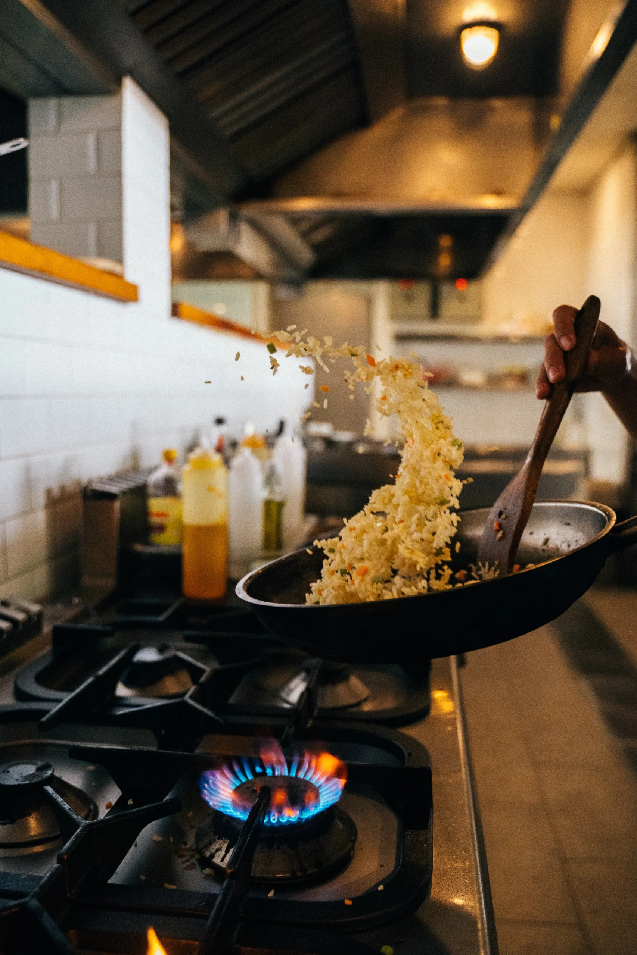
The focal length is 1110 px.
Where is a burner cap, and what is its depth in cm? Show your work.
Location: (283, 846)
Edge pixels: (195, 844), (354, 846)
Size in pixels = sqrt((354 - 195)**2 + (846 - 844)**2) = 159 px
Real size ~ 14.0 cm
Distance from the camera = focal length * real size / size in pixels = 1110 * 14.0 / 159 = 97.7 cm
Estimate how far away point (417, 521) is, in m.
1.170
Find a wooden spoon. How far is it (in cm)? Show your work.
Location: (531, 469)
Edge pixels: (491, 566), (598, 299)
Size in pixels = sqrt((598 - 491)**2 + (566 - 299)**2) = 288 px
Real size ~ 30.1 cm
Distance from the camera = focal length * real size / size in pixels = 1110 * 30.1 / 288 = 116.0 cm
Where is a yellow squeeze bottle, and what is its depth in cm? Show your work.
Location: (205, 525)
Edge pixels: (205, 443), (205, 598)
Size in pixels = 598 - 443 = 155 px
Real size ~ 23.0 cm
Distance from the camera = focal length * real size / size in pixels = 1110 * 23.0 / 155 = 164.7 cm
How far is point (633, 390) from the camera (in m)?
1.362
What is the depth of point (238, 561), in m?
1.796
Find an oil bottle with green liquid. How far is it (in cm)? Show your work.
Location: (273, 510)
Edge pixels: (272, 462), (273, 551)
Size in pixels = sqrt((273 - 272)**2 + (551 - 462)**2) = 89 px
Real size ~ 15.2 cm
Distance from the camera = focal length * real size / size in pixels = 1110 * 15.2 / 89 = 189.6 cm
